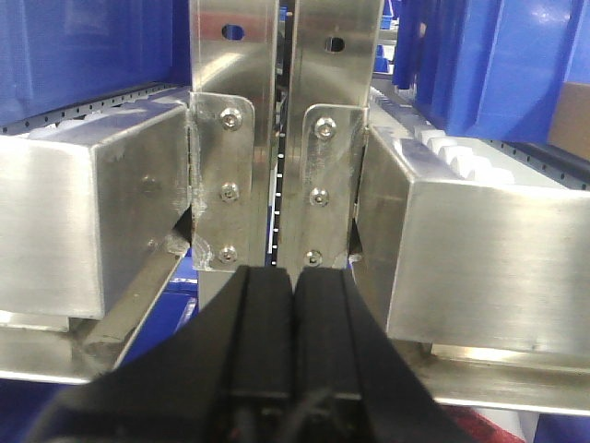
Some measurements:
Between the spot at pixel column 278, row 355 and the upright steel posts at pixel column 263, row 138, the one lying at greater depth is the upright steel posts at pixel column 263, row 138.
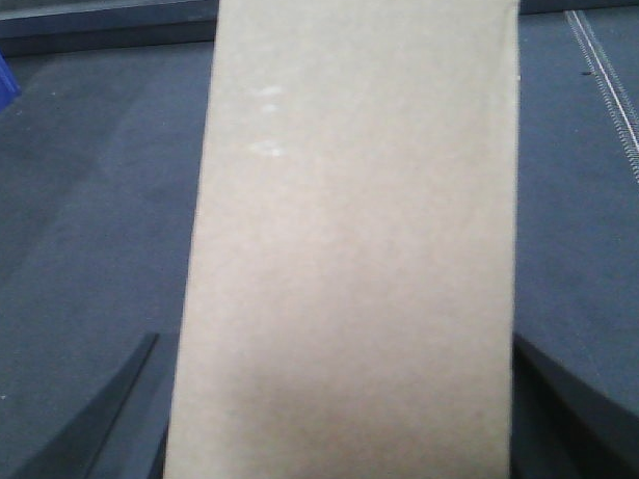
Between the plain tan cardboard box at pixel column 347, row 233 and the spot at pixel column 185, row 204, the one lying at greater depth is the spot at pixel column 185, row 204.
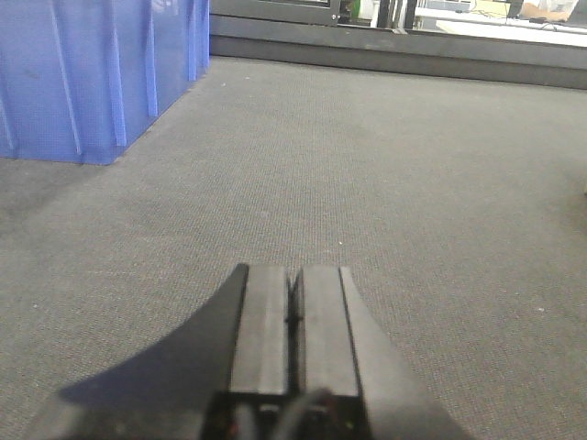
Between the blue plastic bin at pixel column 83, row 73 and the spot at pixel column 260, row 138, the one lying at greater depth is the spot at pixel column 260, row 138.
